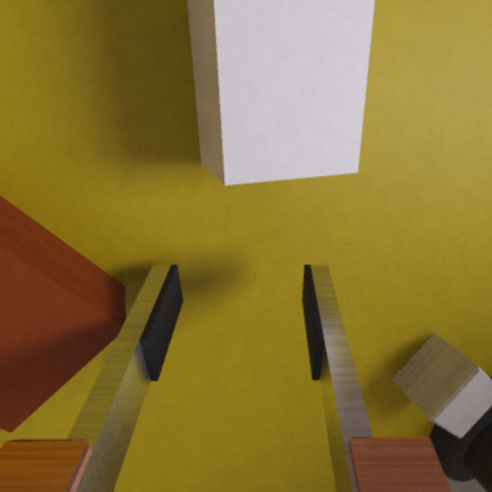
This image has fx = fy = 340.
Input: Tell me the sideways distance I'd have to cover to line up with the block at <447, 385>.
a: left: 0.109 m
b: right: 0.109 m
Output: b
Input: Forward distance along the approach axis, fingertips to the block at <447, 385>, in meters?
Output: 0.017 m
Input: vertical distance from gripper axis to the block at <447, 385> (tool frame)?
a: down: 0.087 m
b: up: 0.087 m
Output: a
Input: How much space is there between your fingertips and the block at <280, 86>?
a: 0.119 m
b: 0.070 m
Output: b
